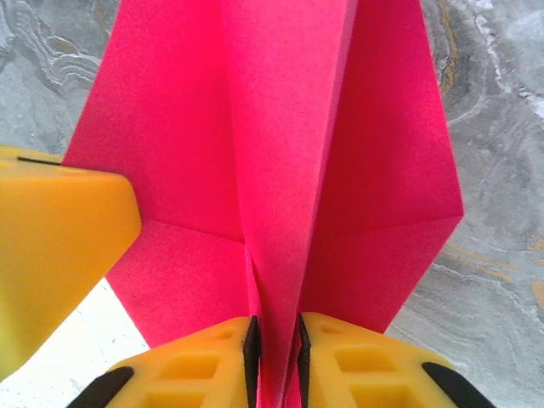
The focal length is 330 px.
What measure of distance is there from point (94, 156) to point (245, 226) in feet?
0.132

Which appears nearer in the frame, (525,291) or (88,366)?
(525,291)

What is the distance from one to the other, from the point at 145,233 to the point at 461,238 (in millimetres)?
89

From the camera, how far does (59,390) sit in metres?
0.152

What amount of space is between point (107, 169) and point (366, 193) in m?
0.067

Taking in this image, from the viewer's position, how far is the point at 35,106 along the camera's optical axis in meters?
0.142

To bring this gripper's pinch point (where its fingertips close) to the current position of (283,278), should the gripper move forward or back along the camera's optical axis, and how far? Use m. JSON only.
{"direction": "back", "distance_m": 0.019}

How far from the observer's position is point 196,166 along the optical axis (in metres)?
0.086

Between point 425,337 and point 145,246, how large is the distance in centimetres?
8.7

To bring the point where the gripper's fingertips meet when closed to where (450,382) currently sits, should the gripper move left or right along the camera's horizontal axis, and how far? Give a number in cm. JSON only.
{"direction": "right", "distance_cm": 3.0}

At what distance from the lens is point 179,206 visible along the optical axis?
8.7cm

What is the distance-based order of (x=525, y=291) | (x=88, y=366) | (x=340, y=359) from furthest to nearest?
1. (x=88, y=366)
2. (x=525, y=291)
3. (x=340, y=359)

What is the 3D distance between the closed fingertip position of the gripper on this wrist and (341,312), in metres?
0.019

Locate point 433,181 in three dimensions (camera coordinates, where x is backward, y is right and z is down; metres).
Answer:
(-0.091, 0.044, -0.006)

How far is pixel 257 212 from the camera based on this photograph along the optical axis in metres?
0.081

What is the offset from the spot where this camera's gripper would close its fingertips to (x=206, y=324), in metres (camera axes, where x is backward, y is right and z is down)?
(-0.002, -0.020, -0.001)

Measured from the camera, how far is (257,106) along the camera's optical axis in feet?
0.243

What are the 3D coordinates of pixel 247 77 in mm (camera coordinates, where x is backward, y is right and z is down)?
(-75, -6, -29)

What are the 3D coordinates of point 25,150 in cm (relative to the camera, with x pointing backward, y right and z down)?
(-8.7, -6.6, -1.4)

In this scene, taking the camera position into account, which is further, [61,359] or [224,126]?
[61,359]

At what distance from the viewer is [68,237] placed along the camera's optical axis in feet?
0.210

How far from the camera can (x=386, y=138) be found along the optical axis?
89 mm

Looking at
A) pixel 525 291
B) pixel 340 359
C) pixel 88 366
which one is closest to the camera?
pixel 340 359

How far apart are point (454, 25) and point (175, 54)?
77mm

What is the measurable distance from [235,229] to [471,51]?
0.083 meters

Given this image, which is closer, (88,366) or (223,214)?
(223,214)

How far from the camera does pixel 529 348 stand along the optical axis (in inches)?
3.69
